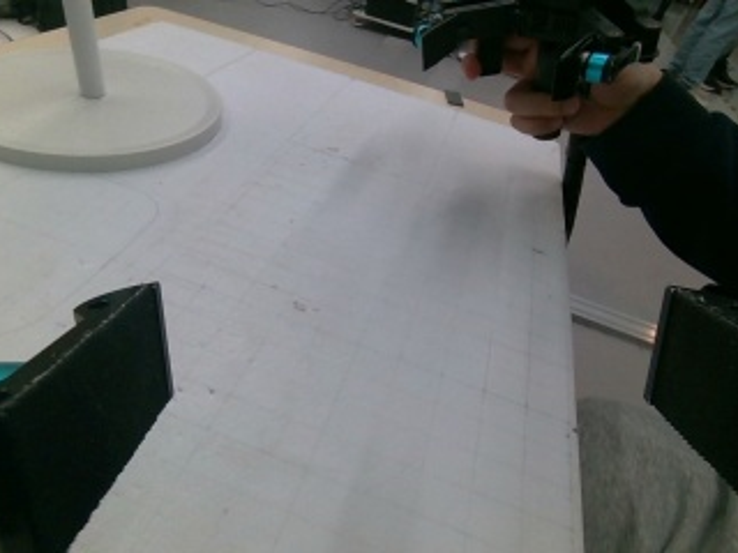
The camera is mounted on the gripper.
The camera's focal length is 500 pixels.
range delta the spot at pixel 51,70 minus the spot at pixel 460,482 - 19.4 centimetres
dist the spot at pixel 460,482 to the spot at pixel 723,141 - 33.8 centimetres
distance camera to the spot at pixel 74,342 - 6.7 centimetres
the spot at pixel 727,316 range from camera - 7.8 centimetres
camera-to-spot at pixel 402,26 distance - 299.6 centimetres
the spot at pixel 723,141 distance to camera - 38.3 centimetres
